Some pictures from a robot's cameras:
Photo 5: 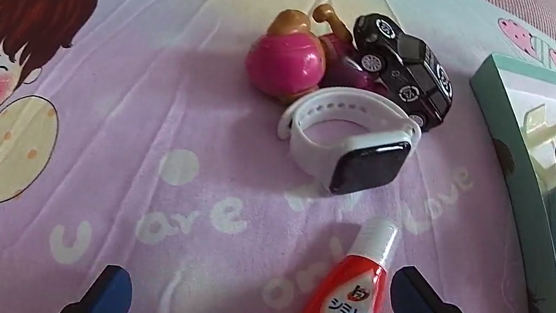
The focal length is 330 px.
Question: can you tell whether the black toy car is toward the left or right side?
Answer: right

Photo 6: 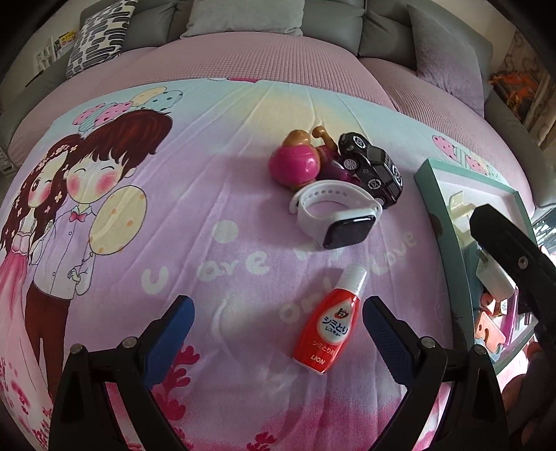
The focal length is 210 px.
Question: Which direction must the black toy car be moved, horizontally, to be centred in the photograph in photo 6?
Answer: left

